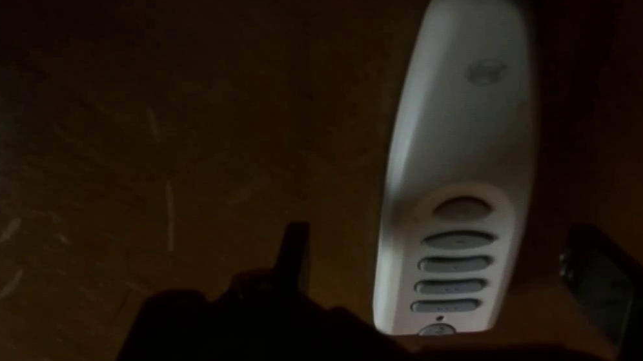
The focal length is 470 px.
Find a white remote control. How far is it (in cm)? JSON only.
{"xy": [463, 144], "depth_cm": 15.2}
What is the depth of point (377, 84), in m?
0.166
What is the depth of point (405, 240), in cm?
17.3
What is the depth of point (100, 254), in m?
0.190
